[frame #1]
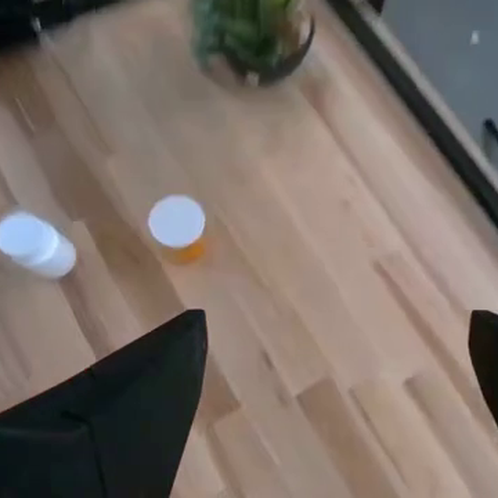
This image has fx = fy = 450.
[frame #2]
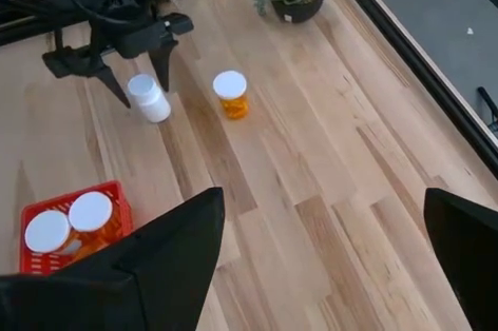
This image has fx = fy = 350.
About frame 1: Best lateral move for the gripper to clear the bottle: right.
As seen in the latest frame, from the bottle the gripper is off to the right.
